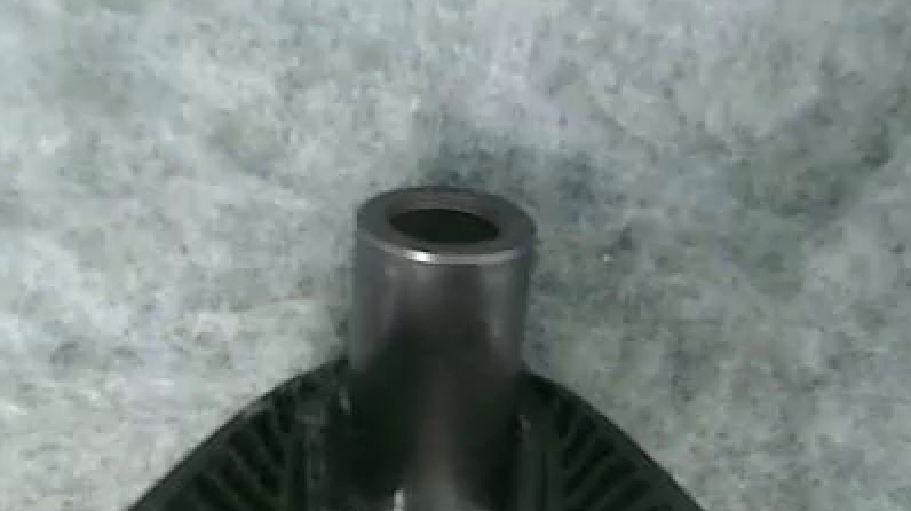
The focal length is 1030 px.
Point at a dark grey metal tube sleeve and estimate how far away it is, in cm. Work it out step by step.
Position in the image: (442, 255)
Endpoints: (352, 357), (523, 372)
Size in pixels = sqrt((523 - 352)^2 + (372 - 357)^2) = 172 px
Physical size ≈ 1.8 cm
Distance = focal length * physical size / size in pixels = 1030 * 1.8 / 172 = 10.8 cm
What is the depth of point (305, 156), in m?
0.12
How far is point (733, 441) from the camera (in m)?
0.13
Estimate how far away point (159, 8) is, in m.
0.11
